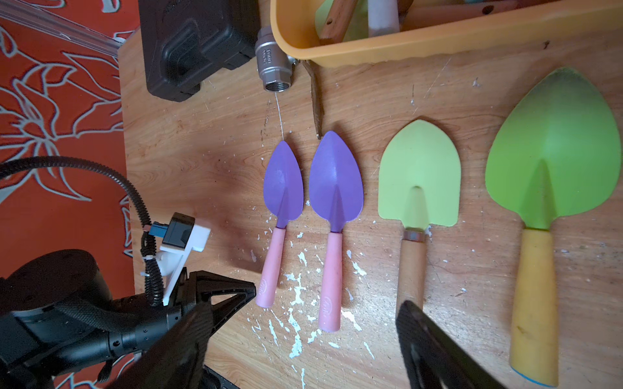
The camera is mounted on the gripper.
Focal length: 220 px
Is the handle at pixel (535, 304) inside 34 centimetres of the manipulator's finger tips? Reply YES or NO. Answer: YES
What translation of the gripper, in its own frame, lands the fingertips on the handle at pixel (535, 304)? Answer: right: 17.1 centimetres / down: 5.6 centimetres / forward: 4.8 centimetres
